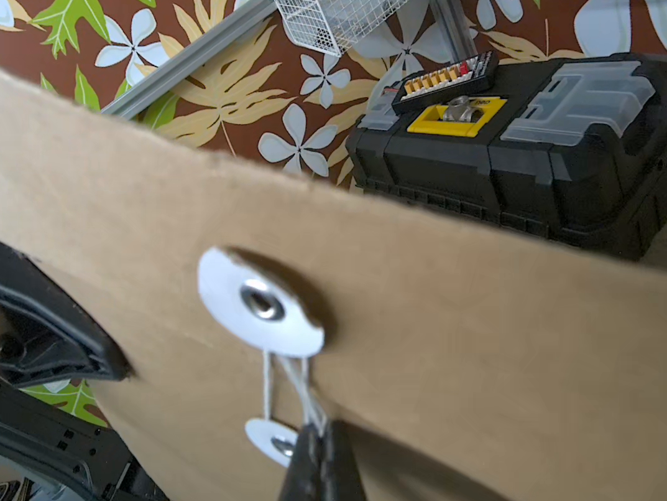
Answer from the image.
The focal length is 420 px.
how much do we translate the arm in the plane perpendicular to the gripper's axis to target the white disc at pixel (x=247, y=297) Adjust 0.014 m left and 0.038 m up.
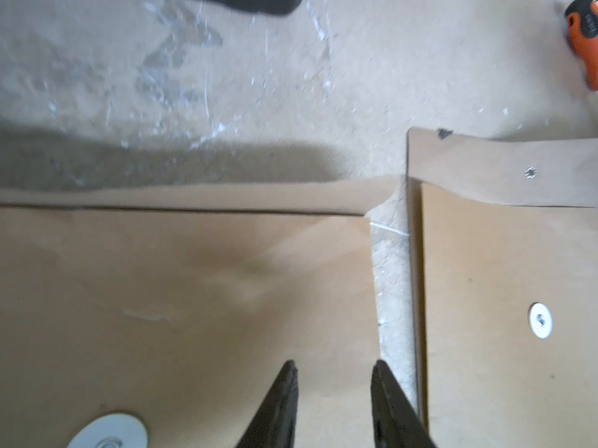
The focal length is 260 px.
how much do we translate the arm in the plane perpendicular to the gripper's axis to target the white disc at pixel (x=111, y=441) Adjust 0.084 m left and 0.022 m down.
